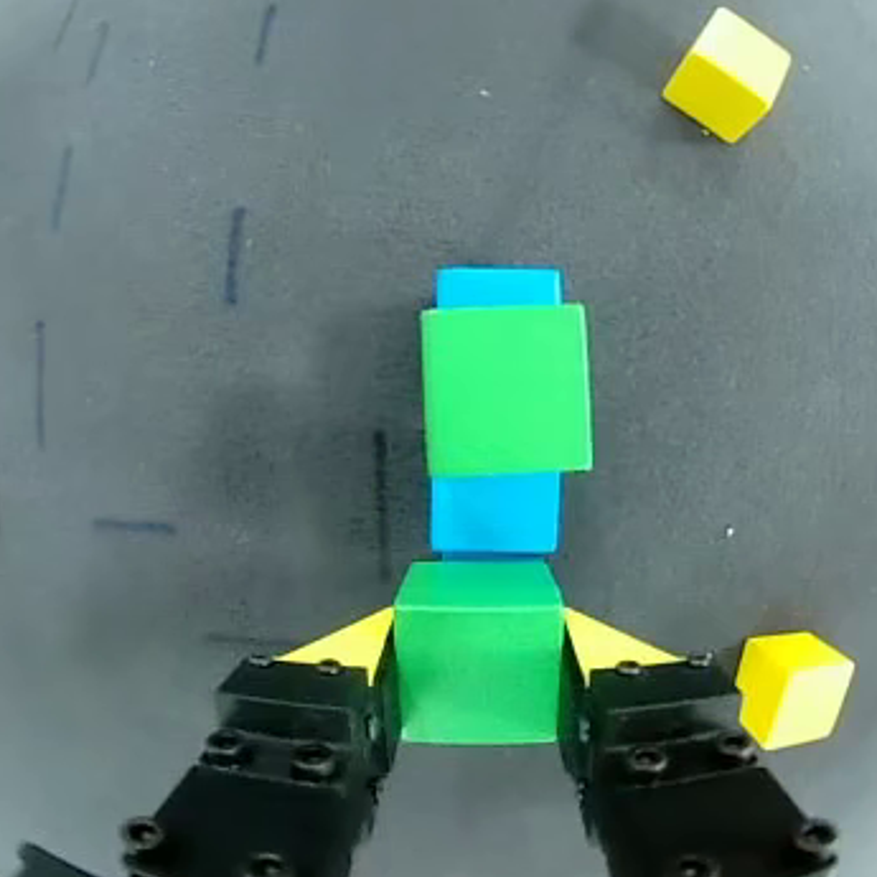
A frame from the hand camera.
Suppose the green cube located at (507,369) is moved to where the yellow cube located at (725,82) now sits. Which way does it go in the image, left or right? right
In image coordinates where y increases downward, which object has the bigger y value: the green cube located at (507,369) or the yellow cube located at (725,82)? the green cube
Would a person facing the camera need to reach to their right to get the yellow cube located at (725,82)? no
